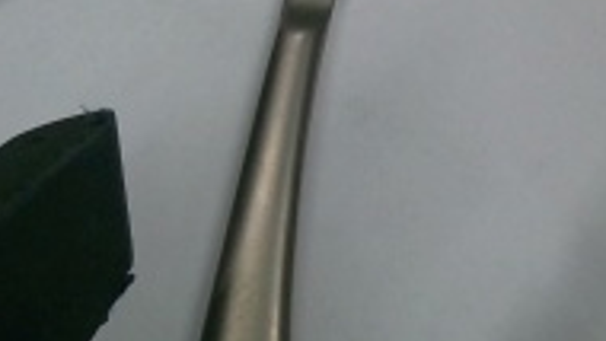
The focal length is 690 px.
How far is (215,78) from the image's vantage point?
15.3 cm

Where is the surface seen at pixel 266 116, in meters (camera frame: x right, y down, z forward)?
(-0.007, -0.011, 0.145)

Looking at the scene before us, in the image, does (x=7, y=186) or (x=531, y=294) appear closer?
(x=7, y=186)

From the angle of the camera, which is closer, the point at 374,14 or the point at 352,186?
the point at 352,186

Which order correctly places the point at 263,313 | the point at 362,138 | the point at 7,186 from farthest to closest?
the point at 362,138 → the point at 263,313 → the point at 7,186

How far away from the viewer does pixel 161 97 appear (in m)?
0.150

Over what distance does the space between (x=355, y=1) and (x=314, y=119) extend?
37mm

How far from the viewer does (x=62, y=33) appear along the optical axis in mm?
160

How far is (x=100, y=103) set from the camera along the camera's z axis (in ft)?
0.492

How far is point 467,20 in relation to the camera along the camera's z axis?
16.4 centimetres

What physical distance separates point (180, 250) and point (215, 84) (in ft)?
0.126

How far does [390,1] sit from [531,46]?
3.6 cm

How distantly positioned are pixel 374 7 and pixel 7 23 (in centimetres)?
8.3

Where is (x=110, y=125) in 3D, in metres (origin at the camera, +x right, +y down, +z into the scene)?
(-0.022, -0.006, 0.085)

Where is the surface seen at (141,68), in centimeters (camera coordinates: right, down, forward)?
(-3.4, -2.2, 15.4)

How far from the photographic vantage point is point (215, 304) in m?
0.125

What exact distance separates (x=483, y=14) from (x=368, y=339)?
8.6 centimetres

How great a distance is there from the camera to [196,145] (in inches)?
5.70

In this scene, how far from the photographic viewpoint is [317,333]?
12.5 cm

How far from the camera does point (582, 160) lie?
0.144 metres

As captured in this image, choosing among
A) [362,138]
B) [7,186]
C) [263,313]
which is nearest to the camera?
[7,186]

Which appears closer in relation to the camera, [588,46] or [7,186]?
[7,186]
